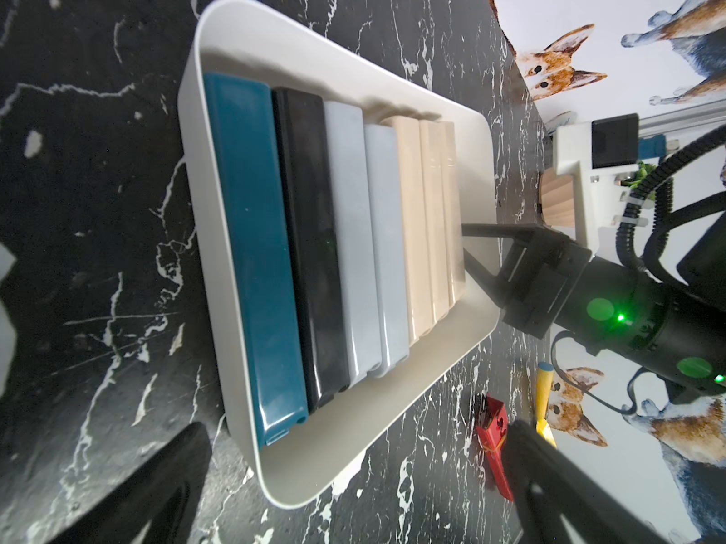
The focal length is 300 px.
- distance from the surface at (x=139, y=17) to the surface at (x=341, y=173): 9.6 cm.
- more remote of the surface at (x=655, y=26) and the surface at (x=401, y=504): The surface at (x=655, y=26).
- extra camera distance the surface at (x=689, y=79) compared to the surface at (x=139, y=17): 39.8 cm.
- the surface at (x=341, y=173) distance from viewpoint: 14.2 cm.
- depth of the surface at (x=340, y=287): 14.5 cm.
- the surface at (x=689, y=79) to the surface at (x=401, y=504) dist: 75.6 cm.
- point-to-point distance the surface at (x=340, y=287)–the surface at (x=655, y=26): 61.7 cm.
